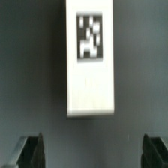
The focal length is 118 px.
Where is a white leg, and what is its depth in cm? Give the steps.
Location: (90, 66)
Opposite edges: (67, 58), (113, 57)
Size in pixels = √((113 - 67)² + (58 - 57)²) = 46 px
Actual size ≈ 3.5 cm
Depth = focal length × actual size / size in pixels = 118 × 3.5 / 46 = 9.0 cm
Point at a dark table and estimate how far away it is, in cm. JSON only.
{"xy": [26, 67], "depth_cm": 11.9}
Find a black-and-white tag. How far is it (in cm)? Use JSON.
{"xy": [90, 36], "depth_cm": 8.9}
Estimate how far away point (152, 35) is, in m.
0.129
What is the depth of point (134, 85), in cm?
12.6
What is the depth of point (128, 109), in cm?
12.5
